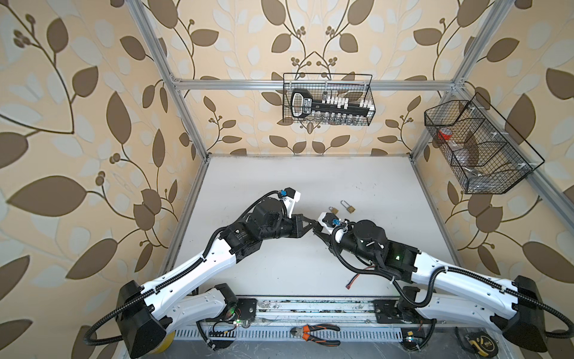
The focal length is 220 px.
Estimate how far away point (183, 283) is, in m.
0.436
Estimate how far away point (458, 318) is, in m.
0.543
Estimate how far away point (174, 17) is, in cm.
77.2
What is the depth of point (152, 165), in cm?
85.0
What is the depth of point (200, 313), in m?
0.563
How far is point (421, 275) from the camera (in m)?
0.494
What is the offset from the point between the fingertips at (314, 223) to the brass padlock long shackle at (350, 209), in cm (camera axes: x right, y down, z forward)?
19.2, -0.3, 30.3
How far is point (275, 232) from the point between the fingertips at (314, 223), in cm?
15.5
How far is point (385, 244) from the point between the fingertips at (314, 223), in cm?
22.3
